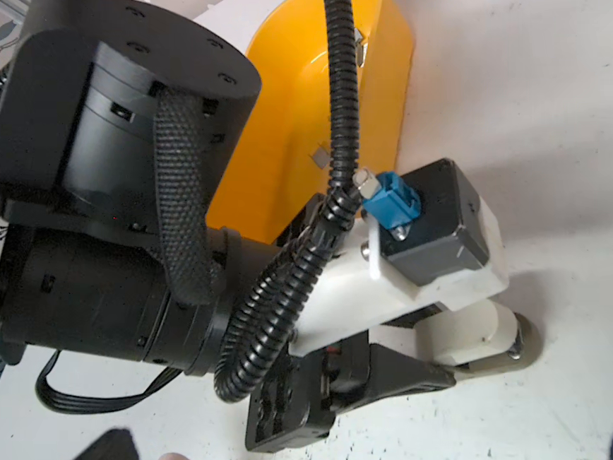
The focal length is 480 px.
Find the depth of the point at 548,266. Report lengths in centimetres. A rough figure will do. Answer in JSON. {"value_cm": 25}
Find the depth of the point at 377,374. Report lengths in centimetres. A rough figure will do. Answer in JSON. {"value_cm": 21}
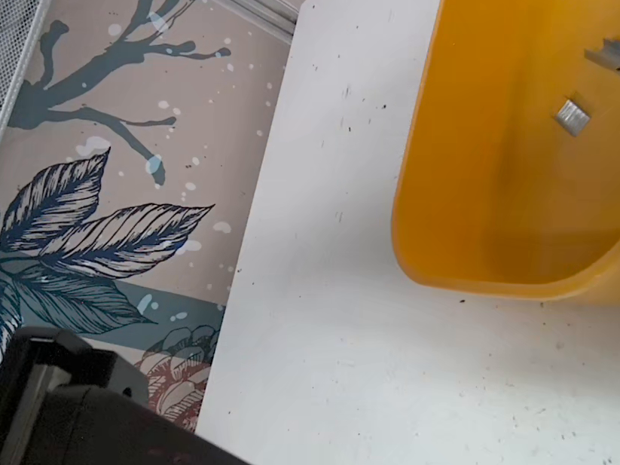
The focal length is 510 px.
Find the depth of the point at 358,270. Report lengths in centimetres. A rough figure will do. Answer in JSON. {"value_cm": 45}
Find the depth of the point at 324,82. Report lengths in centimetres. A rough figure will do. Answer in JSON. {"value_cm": 65}
